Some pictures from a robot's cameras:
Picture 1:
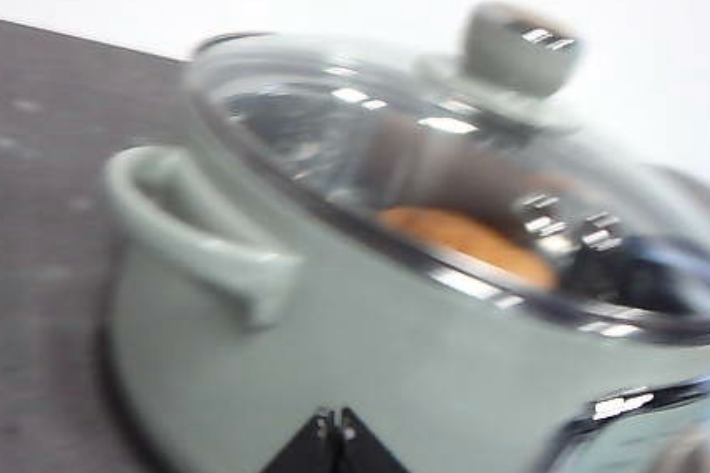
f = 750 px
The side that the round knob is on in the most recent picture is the right.
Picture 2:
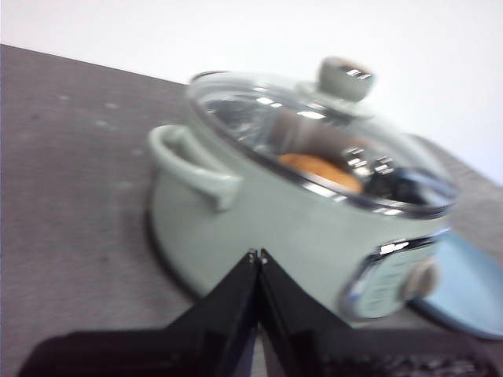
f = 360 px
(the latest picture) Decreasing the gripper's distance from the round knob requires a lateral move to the right.
